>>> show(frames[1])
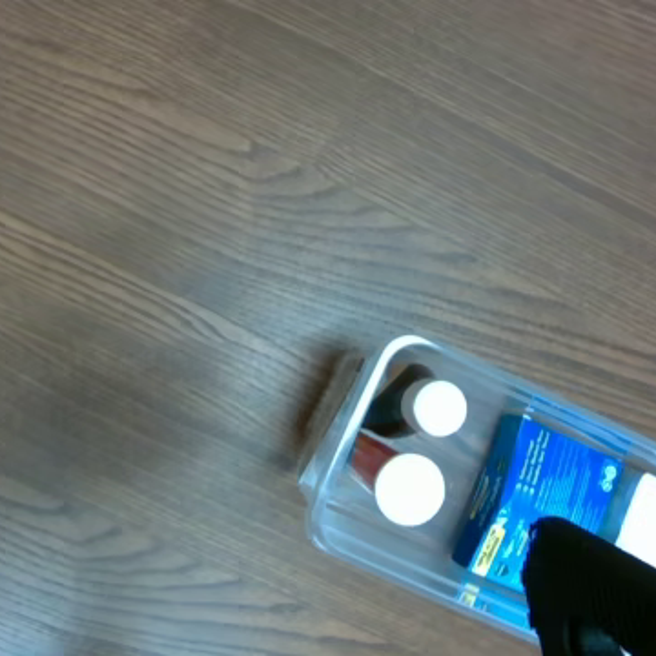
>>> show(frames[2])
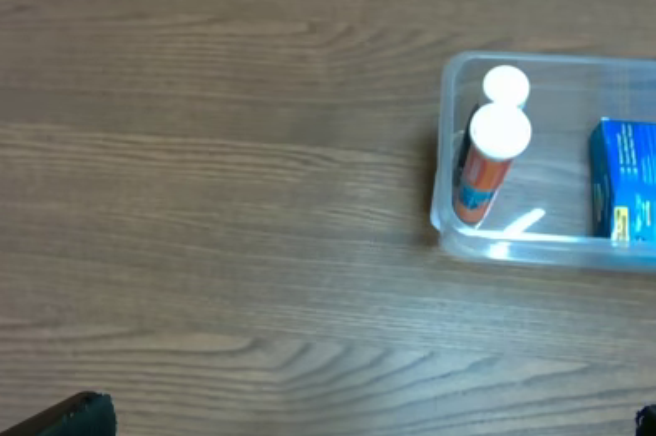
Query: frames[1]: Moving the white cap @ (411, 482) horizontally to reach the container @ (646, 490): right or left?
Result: right
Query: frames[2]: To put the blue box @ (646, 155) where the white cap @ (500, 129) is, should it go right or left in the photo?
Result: left
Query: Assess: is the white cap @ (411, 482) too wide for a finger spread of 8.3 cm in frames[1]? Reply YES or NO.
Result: NO
